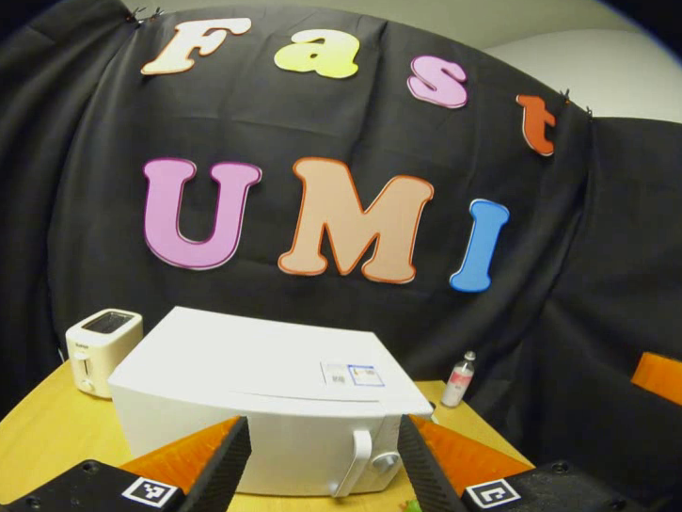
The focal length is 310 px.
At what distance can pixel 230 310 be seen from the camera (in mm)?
677

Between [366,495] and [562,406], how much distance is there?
28.20 inches

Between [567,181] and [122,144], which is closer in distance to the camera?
[122,144]

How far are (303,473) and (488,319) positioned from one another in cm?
69.2

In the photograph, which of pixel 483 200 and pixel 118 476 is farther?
pixel 483 200

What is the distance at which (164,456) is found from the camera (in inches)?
3.03

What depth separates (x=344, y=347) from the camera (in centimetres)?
44.7

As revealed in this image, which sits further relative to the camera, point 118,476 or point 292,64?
point 292,64

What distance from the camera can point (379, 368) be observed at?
15.62 inches

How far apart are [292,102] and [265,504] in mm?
941

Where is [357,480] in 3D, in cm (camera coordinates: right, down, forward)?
(2.9, 35.2, 30.9)

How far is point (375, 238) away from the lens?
72.3 centimetres

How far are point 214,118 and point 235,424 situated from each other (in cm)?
77.0

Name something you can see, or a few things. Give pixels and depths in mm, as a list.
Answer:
- microwave (261,404): 265 mm

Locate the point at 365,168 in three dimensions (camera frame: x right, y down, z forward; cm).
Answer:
(6.1, -24.6, 71.0)

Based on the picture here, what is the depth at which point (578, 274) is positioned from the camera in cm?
70.4

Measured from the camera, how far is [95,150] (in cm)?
58.3

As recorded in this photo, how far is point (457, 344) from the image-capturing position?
0.771 m
